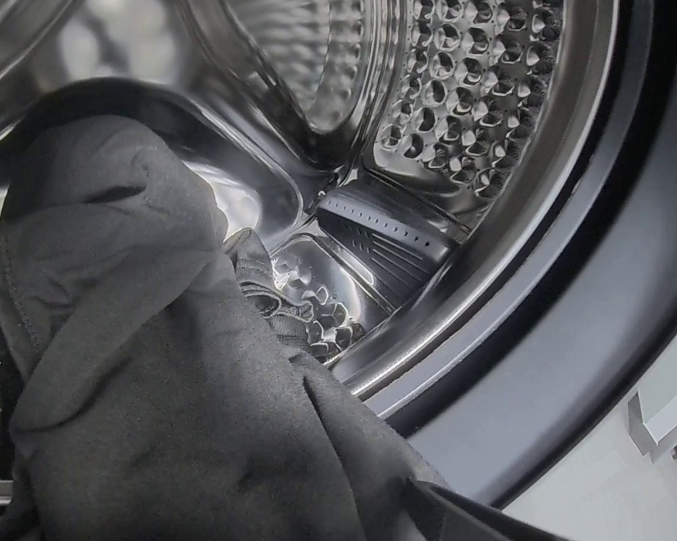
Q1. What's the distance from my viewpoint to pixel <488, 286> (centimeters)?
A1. Maybe 14.4 cm.

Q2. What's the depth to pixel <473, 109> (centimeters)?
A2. It's 25.2 cm away.

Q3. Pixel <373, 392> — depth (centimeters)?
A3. Roughly 13.5 cm from the viewpoint.

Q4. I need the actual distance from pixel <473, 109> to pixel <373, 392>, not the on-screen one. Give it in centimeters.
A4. About 24.8 cm.

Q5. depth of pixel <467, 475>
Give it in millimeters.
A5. Its depth is about 108 mm.

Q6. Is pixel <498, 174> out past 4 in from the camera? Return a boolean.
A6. True

